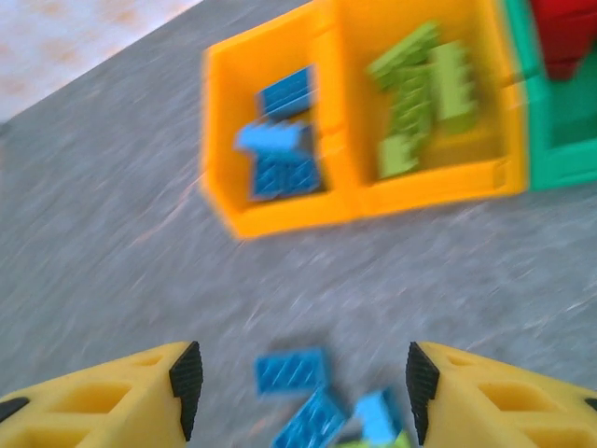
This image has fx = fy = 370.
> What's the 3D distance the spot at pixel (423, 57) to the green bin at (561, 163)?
14.2 cm
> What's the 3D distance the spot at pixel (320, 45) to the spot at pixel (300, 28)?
4.3 cm
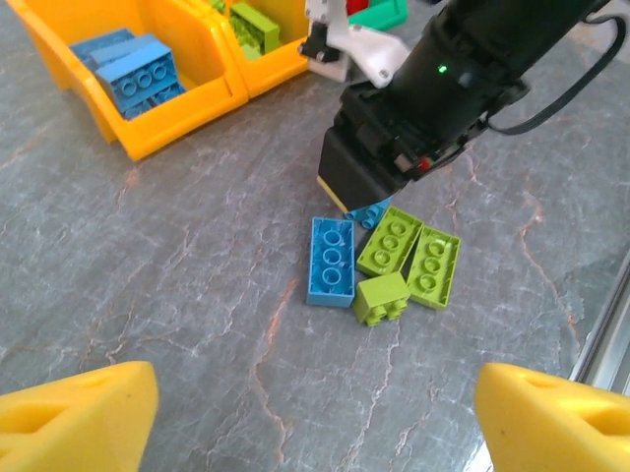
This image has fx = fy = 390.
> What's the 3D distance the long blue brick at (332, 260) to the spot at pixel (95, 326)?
17.0 cm
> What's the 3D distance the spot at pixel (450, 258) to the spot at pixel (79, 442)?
28.6 cm
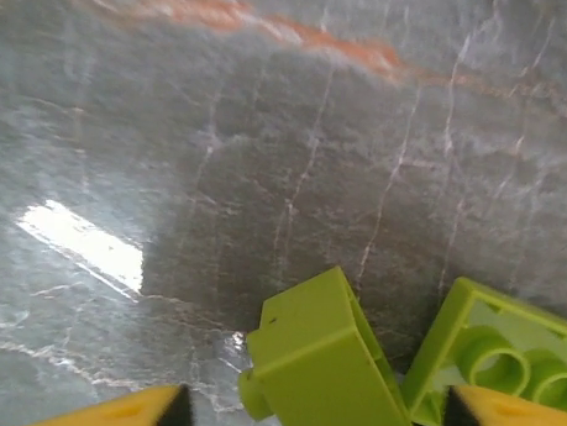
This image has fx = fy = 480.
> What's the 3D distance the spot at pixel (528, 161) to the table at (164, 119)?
7.8 cm
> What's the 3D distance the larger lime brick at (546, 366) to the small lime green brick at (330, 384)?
5.5 cm
